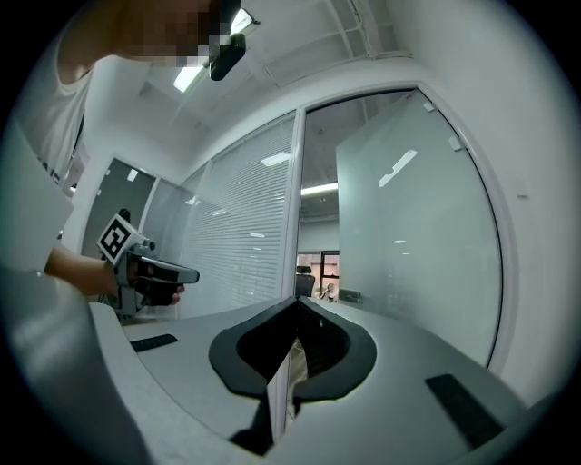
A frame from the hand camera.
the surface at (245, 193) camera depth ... 84 centimeters
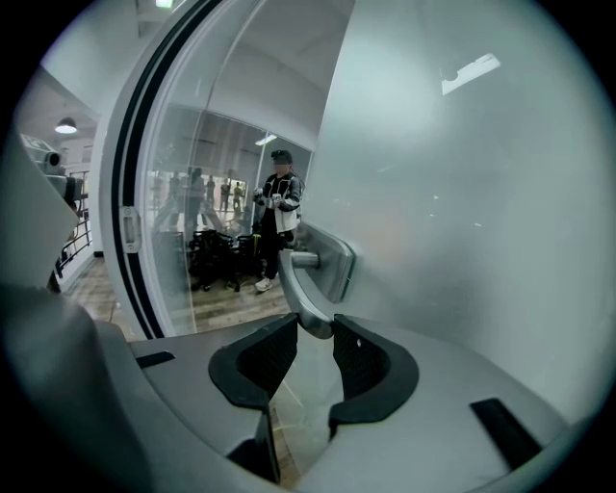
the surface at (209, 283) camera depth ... 146 centimeters
